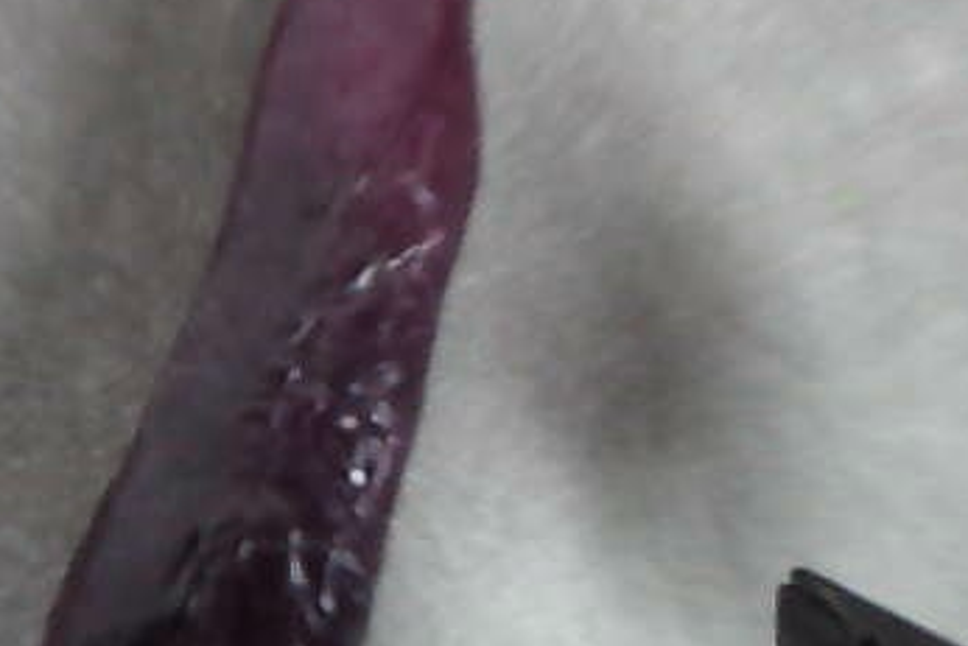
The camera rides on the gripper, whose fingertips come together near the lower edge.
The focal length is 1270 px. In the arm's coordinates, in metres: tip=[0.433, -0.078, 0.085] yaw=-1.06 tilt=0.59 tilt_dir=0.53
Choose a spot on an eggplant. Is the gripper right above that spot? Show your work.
Eggplant: pixel (281, 418)
Where the gripper would land: (359, 629)
Error right in the image ≈ -0.010 m
Error up in the image ≈ 0.027 m
Image right, in the arm's axes = (cos(yaw), sin(yaw)) = (cos(-1.06), sin(-1.06)) = (0.489, -0.872)
Image up, in the arm's axes = (-sin(yaw), cos(yaw)) = (0.872, 0.489)
Move = error right × image right + error up × image up = -0.010 × (0.489, -0.872) + 0.027 × (0.872, 0.489) = (0.019, 0.022) m
New position = tip + move = (0.433, -0.078) + (0.019, 0.022) = (0.452, -0.056) m
Distance to move = √(0.019² + 0.022²) = 0.029 m
Lined up (within 0.02 m)? 0.029 ≥ 0.02, so no
